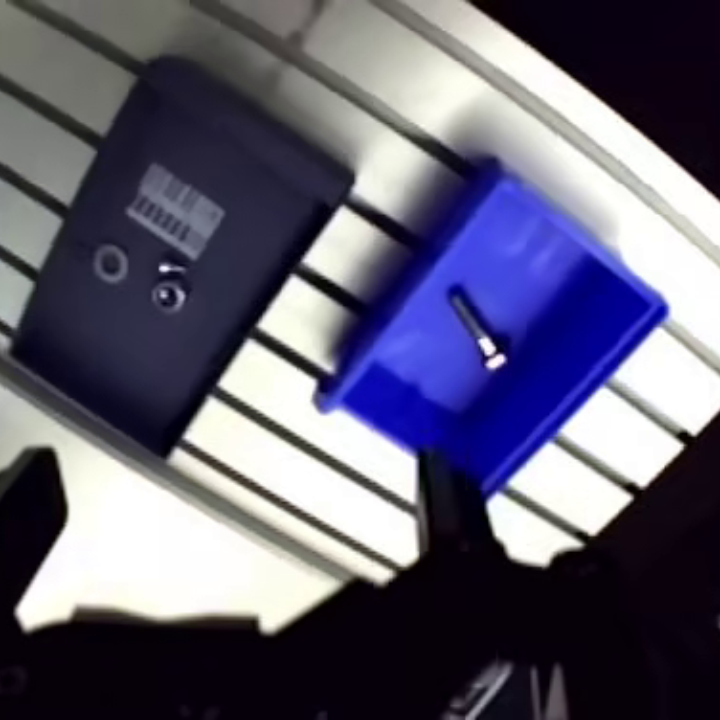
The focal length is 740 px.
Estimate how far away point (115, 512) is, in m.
0.50
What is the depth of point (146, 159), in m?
0.38
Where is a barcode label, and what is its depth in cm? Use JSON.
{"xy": [169, 209], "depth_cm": 39.5}
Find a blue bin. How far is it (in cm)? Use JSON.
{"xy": [571, 311], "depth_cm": 40.0}
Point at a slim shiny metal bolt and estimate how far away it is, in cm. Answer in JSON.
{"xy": [460, 303], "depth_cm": 40.2}
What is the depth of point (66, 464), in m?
0.48
